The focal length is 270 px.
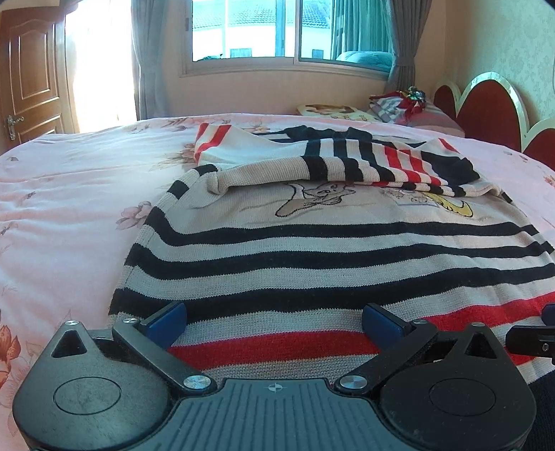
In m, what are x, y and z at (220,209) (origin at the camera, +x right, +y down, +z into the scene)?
(-0.050, -0.015, 0.231)

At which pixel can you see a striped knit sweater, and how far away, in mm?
[311, 251], 185 mm

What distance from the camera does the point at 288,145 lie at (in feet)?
1.150

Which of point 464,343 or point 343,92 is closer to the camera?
point 464,343

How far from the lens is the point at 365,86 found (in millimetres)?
1767

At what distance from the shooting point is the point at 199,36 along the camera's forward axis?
1.669 m

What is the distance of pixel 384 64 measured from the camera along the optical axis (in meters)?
1.888

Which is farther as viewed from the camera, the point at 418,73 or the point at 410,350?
the point at 418,73

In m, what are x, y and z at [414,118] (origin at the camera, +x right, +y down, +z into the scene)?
(0.748, -0.597, 1.248)

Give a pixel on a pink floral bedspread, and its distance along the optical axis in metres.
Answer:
(68,194), 0.281 metres

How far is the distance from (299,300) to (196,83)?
2029 millimetres

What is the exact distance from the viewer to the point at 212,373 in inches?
4.25

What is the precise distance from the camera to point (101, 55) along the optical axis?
1791mm

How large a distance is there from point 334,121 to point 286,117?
0.105m

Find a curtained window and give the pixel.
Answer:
[261,27]

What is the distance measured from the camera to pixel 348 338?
0.411 ft

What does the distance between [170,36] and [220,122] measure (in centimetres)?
170.6

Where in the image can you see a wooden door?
[30, 73]

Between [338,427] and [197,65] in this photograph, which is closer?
[338,427]

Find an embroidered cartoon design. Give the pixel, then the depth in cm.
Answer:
(315, 199), 24.7 cm

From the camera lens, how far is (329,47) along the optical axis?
6.934 feet

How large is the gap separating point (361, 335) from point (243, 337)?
0.200 feet
